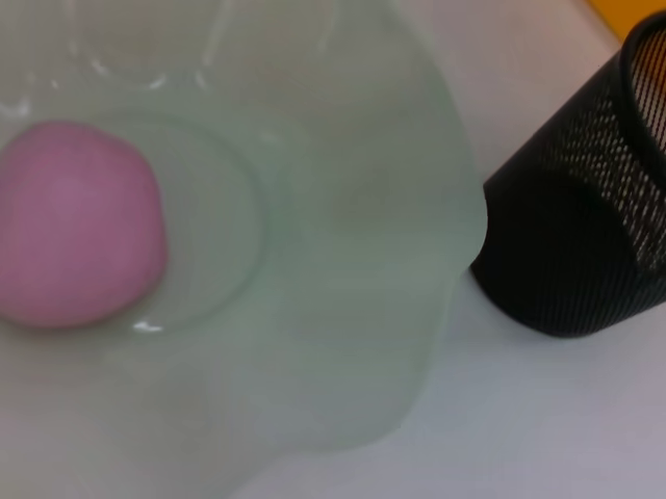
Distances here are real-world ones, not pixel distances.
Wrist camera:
how far apart the spot at <104, 301> and the spot at <617, 313>
A rough figure will do.

about 18 cm

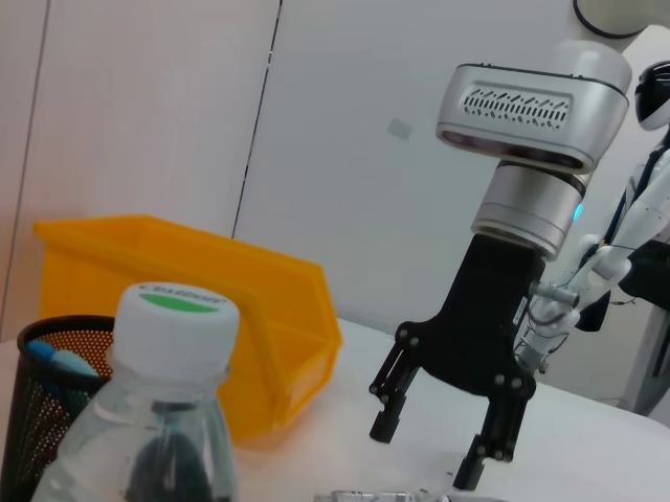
how far apart the spot at <463, 431> and the spot at <16, 82>
A rough figure will do.

about 47 cm

